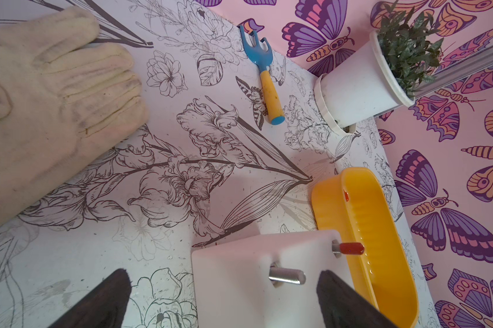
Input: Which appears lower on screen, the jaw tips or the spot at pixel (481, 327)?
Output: The spot at pixel (481, 327)
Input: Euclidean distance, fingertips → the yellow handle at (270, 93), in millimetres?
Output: Around 326 mm
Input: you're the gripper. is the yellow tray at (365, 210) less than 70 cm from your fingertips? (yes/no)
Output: Yes
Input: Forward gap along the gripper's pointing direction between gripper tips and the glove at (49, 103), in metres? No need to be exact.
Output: Around 0.12 m
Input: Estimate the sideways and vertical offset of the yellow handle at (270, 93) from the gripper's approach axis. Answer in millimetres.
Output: Right by 82 mm, up by 46 mm
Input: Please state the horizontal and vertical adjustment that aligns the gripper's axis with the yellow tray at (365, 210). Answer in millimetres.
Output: Right by 293 mm, down by 165 mm
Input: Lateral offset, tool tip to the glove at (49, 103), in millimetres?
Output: Left by 156 mm
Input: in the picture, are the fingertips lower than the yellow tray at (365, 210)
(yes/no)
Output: Yes
